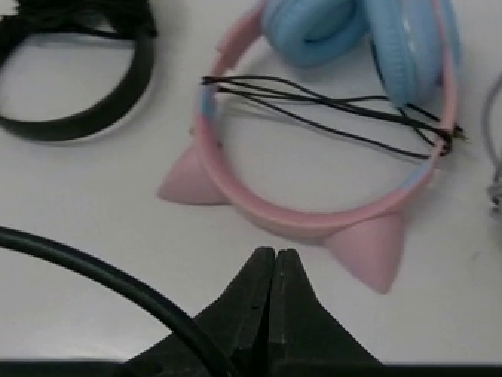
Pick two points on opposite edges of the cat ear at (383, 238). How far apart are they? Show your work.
Real span ≈ 4.7 cm
Endpoints: (351, 271), (403, 219)
Span in pixels = sqrt((403 - 351)^2 + (271 - 219)^2) = 74 px
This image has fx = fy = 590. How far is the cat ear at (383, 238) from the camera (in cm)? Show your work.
Depth = focal length * real span / span in pixels = 590 * 4.7 / 74 = 37.5 cm
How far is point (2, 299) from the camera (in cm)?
38.3
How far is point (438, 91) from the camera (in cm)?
40.2
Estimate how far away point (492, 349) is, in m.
0.337
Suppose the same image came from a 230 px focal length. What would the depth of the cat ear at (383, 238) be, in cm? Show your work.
Depth = focal length * real span / span in pixels = 230 * 4.7 / 74 = 14.6 cm
